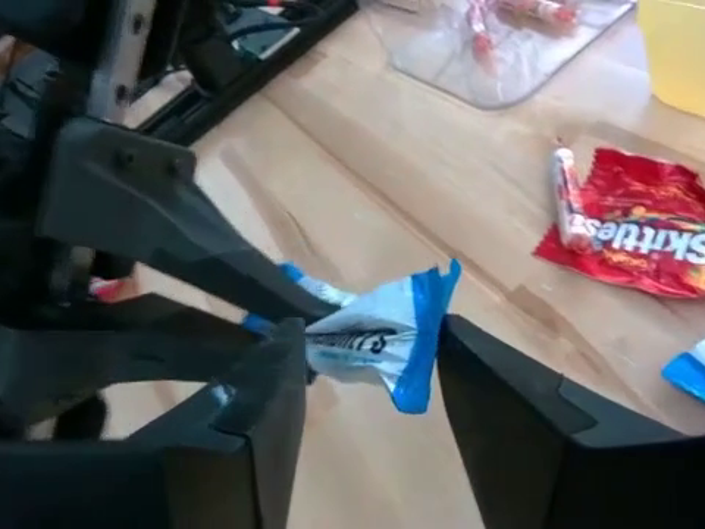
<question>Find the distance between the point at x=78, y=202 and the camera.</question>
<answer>0.113 metres.</answer>
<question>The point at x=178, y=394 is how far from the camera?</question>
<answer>0.299 metres.</answer>
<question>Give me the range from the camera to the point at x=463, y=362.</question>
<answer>0.091 metres.</answer>
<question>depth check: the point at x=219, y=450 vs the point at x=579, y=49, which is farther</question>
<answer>The point at x=579, y=49.</answer>
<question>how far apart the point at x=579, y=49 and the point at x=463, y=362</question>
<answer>0.312 metres.</answer>
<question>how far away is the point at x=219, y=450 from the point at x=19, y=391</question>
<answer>0.101 metres.</answer>
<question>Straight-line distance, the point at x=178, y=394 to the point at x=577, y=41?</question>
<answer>0.352 metres.</answer>
